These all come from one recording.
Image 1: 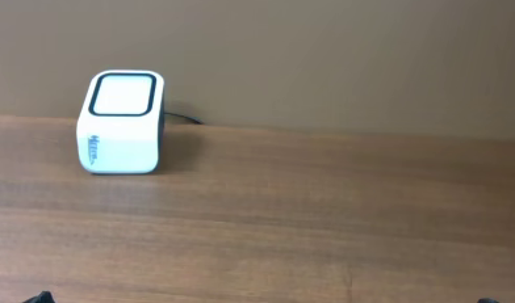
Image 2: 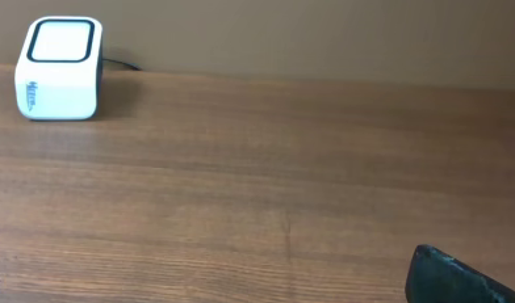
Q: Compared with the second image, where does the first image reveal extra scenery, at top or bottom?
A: Top
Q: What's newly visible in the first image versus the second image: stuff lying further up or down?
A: Up
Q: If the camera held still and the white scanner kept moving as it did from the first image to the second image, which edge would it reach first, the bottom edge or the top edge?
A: The top edge
